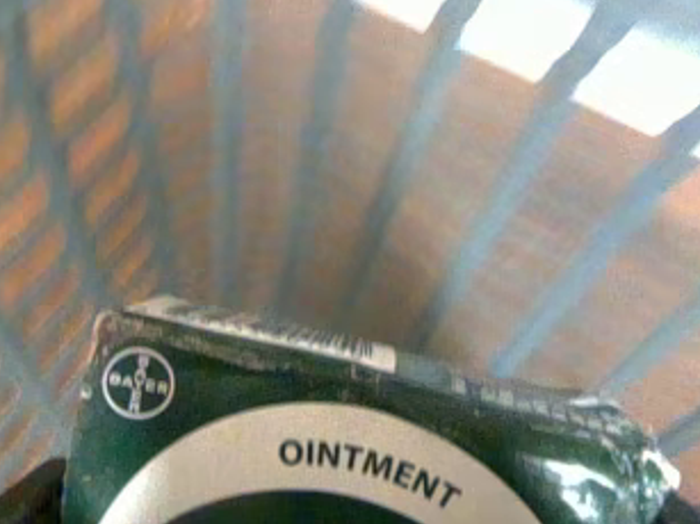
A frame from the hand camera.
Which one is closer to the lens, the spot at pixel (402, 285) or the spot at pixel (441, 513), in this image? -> the spot at pixel (441, 513)
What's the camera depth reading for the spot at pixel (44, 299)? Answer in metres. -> 0.22 metres
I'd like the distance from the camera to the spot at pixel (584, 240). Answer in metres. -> 0.25 metres
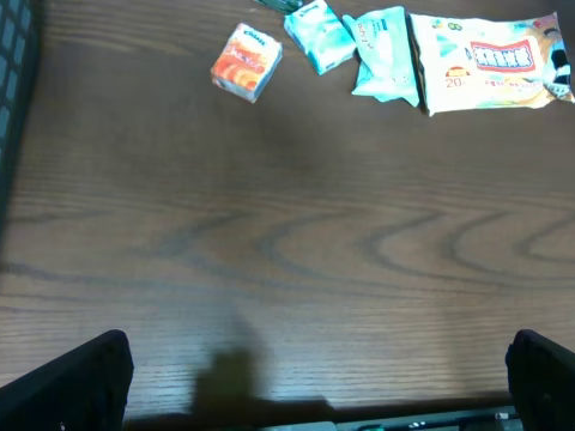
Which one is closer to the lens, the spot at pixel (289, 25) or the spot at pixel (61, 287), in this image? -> the spot at pixel (61, 287)
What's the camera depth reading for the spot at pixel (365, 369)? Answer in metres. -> 0.39 metres
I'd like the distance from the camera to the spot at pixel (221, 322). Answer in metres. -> 0.39 metres
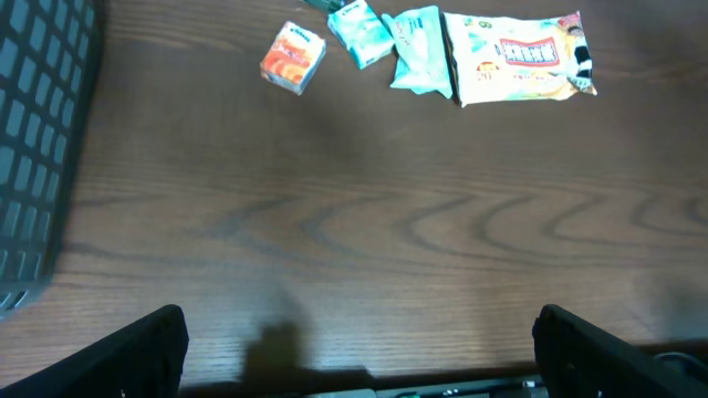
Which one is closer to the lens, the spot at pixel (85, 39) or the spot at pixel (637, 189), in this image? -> the spot at pixel (85, 39)
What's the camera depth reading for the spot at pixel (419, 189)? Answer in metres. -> 0.44 metres
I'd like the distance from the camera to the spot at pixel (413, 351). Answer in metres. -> 0.40 metres
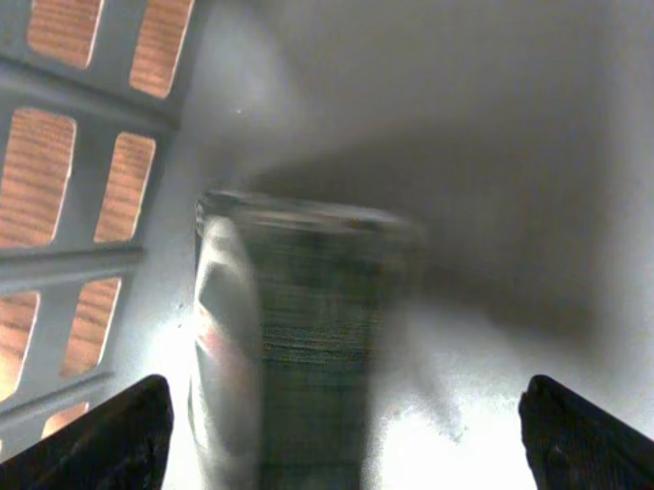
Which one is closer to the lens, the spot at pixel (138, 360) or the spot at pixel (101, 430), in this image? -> the spot at pixel (101, 430)
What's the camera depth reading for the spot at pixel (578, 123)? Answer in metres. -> 0.10 metres
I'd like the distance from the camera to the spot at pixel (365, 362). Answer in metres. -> 0.12 metres
